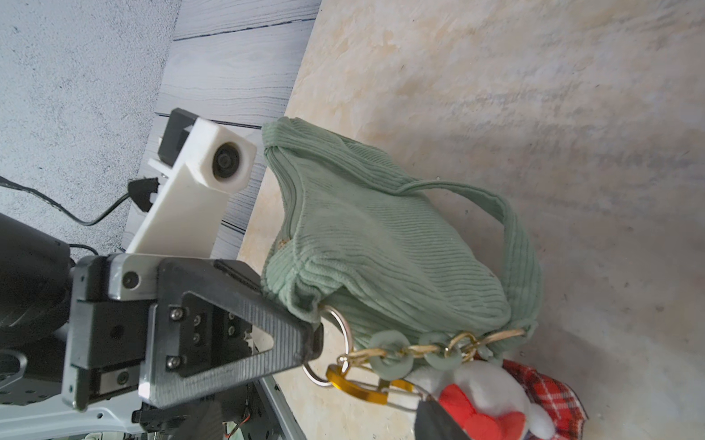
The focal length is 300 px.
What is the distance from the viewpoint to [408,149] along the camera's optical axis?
0.320 metres

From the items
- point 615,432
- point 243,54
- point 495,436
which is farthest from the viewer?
point 243,54

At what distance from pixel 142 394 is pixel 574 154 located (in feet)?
0.913

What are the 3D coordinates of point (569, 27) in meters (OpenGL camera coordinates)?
(0.150, 0.126, -0.237)

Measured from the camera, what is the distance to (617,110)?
0.668 ft

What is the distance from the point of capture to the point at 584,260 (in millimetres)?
195

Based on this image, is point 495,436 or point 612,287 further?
point 612,287

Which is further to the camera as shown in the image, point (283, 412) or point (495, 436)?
point (283, 412)

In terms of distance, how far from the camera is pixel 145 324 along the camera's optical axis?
0.432ft

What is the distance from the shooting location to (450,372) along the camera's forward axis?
137 mm

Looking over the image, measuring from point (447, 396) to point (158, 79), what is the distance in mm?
604

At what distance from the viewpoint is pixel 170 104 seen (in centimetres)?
50.9

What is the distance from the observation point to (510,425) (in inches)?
5.20

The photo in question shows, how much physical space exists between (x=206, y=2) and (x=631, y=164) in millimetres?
613

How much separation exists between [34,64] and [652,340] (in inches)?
28.67

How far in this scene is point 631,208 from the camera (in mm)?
186

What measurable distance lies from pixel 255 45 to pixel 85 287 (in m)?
0.561

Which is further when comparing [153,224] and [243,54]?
[243,54]

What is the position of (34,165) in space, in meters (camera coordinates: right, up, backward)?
(-0.516, 0.084, -0.433)

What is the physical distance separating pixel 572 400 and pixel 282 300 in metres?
0.149

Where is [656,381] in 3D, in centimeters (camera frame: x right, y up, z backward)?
(14.7, -7.4, -16.2)

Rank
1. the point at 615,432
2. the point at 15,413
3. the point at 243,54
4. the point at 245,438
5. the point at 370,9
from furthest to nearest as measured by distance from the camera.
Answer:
the point at 243,54, the point at 370,9, the point at 245,438, the point at 15,413, the point at 615,432

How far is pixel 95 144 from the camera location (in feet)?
1.534
